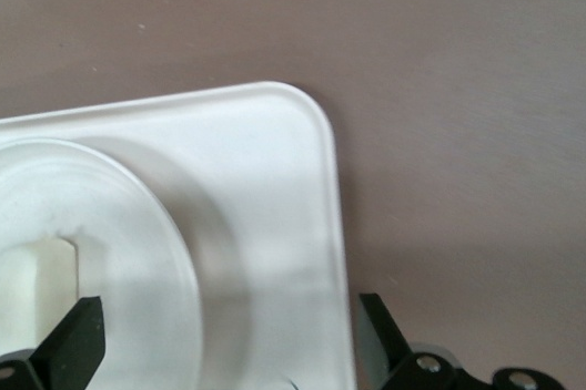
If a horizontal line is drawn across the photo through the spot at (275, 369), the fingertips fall above it.
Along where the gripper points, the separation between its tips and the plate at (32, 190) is 11 centimetres.
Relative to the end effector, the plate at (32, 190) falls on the left.
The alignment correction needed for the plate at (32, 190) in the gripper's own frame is 13 centimetres left and 2 centimetres up.
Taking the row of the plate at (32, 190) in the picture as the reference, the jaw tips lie below it.
